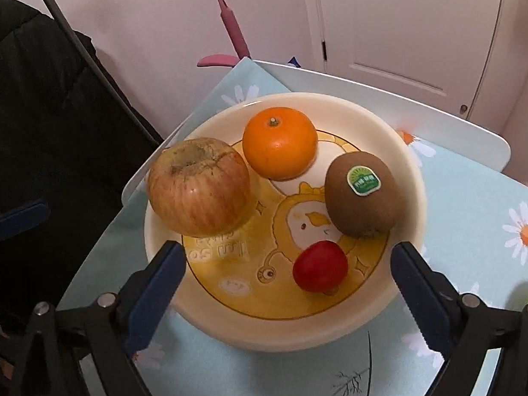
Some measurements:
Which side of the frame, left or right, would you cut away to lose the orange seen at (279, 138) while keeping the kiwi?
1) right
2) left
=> 2
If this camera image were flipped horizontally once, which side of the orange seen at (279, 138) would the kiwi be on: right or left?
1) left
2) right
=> 1
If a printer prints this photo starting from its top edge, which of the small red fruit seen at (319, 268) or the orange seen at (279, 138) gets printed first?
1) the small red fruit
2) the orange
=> 2
